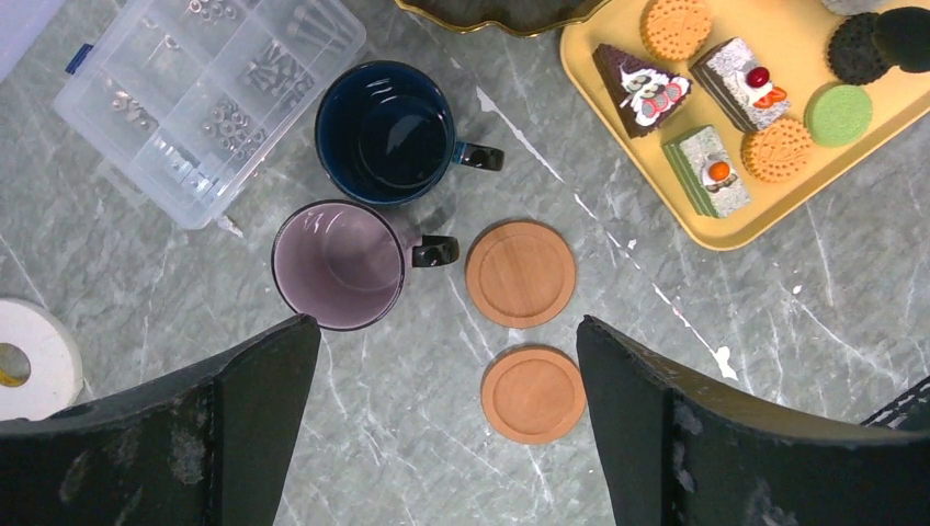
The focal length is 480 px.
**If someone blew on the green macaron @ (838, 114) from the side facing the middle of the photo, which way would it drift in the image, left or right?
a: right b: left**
a

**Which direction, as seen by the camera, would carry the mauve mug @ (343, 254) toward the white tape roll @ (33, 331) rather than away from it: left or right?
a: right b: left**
b

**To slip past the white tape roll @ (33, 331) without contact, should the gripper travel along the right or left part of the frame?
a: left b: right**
b

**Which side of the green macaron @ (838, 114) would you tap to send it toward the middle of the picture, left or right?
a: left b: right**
b

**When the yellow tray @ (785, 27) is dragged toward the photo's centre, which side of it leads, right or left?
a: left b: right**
a

